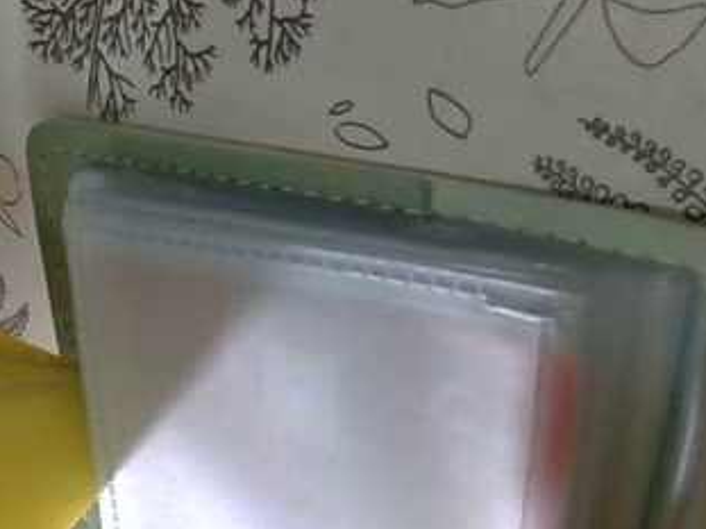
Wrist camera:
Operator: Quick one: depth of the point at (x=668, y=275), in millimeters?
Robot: Approx. 73 millimeters.
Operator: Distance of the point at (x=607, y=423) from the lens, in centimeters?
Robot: Approx. 7.3 centimeters.
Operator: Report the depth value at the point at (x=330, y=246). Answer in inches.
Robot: Approx. 3.2 inches.
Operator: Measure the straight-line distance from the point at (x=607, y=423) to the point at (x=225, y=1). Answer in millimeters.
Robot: Approx. 58 millimeters.
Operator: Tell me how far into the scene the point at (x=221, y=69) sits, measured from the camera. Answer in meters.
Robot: Approx. 0.099 meters.
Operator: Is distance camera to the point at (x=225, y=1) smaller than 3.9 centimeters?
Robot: Nope.
